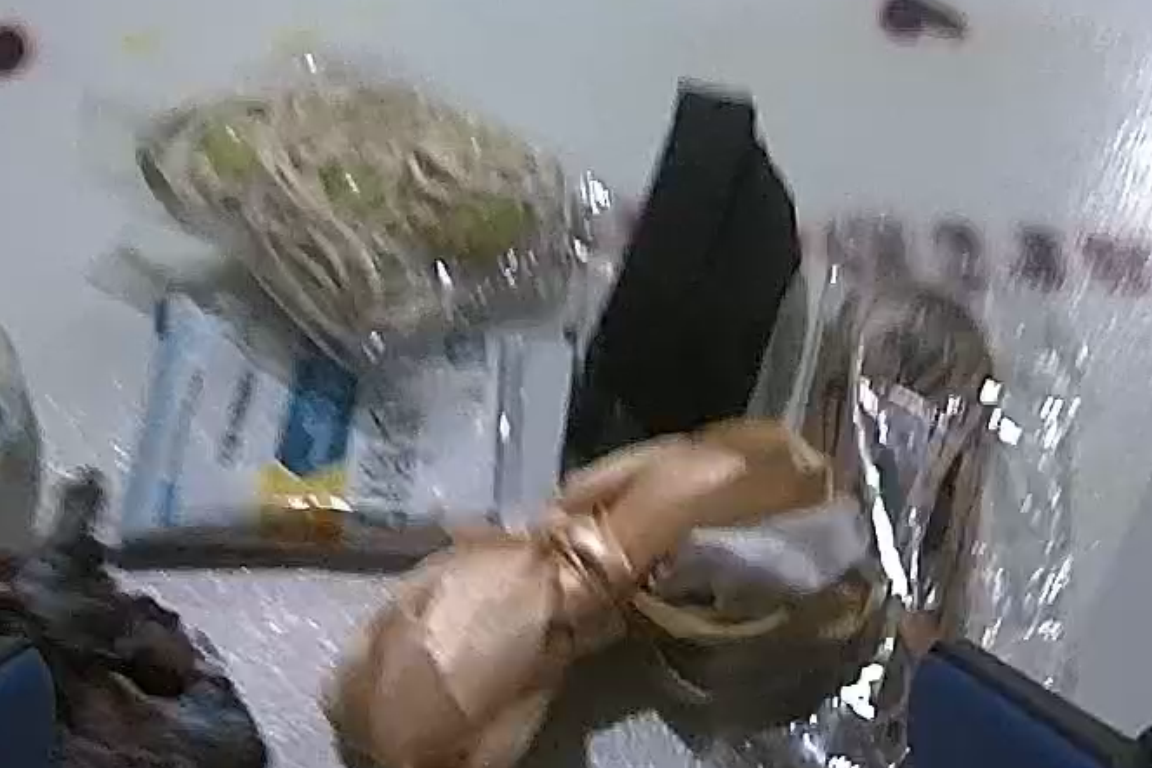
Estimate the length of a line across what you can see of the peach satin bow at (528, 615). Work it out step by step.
Real size ≈ 9.2 cm
Edge pixels: (358, 766), (748, 422)
Size in the image = sqrt((748 - 358)^2 + (766 - 422)^2) = 520 px
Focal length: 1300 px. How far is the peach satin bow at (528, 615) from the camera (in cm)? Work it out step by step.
Depth = focal length * real size / size in the image = 1300 * 9.2 / 520 = 23.0 cm
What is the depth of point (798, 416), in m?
0.28
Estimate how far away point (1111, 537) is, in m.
0.26
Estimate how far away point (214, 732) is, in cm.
21.8
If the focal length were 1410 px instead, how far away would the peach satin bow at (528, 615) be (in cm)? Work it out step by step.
Depth = focal length * real size / size in the image = 1410 * 9.2 / 520 = 24.9 cm
